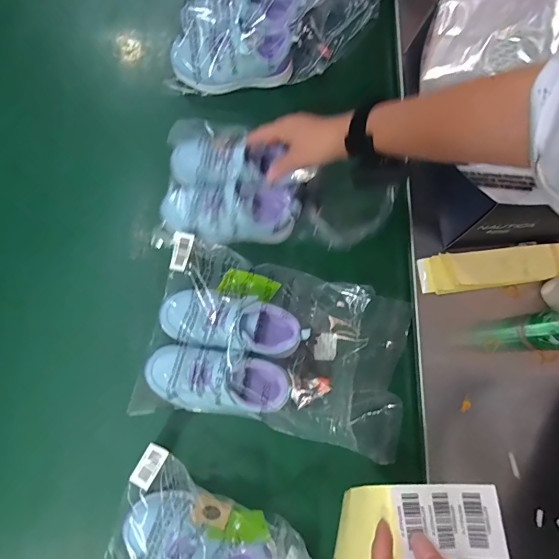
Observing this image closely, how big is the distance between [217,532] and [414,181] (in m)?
0.513

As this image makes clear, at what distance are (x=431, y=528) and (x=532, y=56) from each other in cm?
62.6

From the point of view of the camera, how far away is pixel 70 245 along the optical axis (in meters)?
0.561

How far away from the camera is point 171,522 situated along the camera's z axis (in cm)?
44.8

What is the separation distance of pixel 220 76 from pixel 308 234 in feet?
0.907

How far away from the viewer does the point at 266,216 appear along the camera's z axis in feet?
1.794

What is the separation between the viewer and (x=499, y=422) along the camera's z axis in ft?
2.073

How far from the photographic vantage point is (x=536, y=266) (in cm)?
56.3

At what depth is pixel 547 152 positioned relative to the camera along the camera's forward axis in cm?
28.7

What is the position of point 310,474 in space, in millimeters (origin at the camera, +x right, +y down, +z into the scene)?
(42, 262, 519)

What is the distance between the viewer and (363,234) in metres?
0.564

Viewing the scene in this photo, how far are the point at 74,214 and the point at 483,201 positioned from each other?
1.822 ft

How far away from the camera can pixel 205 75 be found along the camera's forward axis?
58.8cm

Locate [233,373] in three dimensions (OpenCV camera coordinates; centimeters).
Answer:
(-5.5, 11.3, 46.2)

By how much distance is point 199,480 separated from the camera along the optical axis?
0.507 metres

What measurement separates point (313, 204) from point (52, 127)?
1.292ft

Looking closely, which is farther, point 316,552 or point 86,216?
point 86,216

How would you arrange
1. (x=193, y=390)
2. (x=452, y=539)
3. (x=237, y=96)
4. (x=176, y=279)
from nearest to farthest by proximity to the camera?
(x=452, y=539), (x=193, y=390), (x=176, y=279), (x=237, y=96)

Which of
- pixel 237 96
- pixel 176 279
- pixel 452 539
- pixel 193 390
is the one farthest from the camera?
pixel 237 96

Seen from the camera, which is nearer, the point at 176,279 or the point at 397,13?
the point at 176,279

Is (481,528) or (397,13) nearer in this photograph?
(481,528)

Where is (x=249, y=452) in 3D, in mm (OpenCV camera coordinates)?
(-40, 233, 522)

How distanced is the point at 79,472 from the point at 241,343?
28.1 cm
